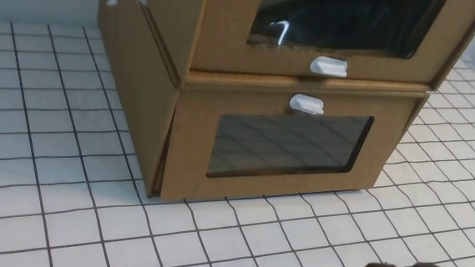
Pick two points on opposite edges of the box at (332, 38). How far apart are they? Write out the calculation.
Physical size: about 29.7 cm
Edge pixels: (163, 38), (471, 38)
Size in the image = 471 - 163 = 308 px
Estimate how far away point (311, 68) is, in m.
0.46
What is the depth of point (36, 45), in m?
0.66
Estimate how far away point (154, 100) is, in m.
0.48
